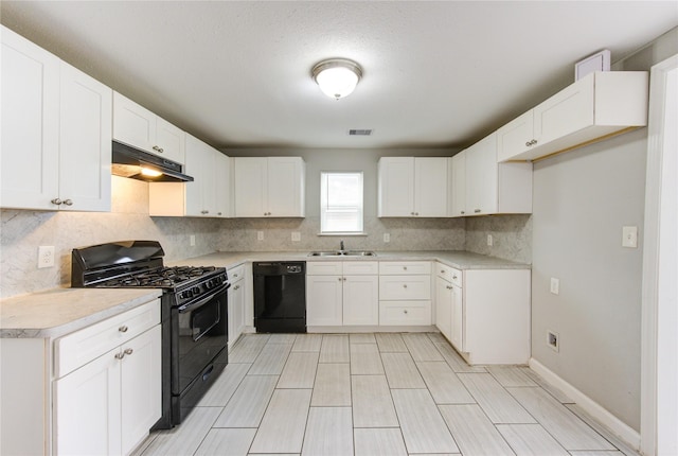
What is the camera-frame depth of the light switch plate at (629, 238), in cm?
166.6
